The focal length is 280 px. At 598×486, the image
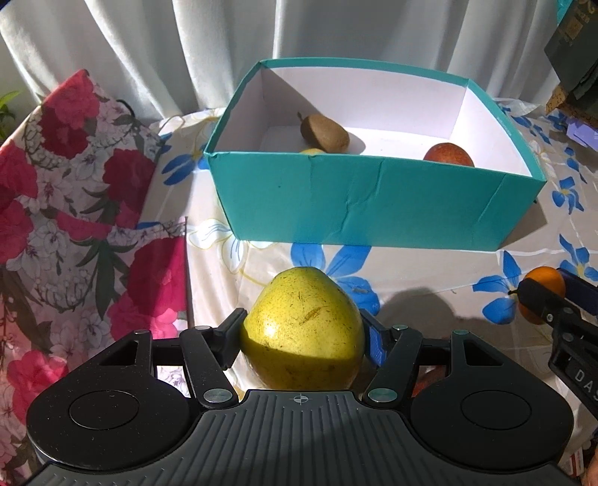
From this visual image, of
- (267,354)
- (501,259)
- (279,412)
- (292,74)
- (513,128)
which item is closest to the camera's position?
(279,412)

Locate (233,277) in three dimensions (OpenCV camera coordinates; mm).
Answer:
(-61, 28, 256)

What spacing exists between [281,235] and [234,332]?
0.521 feet

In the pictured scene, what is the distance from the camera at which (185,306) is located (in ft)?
0.782

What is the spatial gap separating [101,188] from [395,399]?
0.345 meters

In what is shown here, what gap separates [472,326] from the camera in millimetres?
215

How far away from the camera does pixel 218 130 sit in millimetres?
210

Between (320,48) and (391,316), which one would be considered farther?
(320,48)

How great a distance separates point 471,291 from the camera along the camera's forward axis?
0.234 metres

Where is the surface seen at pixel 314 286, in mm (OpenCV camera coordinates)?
(6, 16, 115)

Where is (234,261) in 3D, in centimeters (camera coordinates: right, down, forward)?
(-6.3, 1.4, 26.5)

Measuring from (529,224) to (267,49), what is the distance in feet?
1.481

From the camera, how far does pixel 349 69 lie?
0.299 meters

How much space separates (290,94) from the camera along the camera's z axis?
13.35 inches

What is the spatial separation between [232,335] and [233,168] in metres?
0.129

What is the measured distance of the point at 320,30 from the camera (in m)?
0.338

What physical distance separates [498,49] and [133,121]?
67.1cm

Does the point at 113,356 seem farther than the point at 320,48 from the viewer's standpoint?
No

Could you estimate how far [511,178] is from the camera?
0.170 metres

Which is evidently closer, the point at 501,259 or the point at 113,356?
the point at 113,356

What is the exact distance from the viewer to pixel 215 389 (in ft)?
0.209

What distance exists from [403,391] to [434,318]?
7.40 inches

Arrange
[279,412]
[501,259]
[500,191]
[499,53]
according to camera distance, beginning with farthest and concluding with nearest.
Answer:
[499,53] > [501,259] > [500,191] > [279,412]
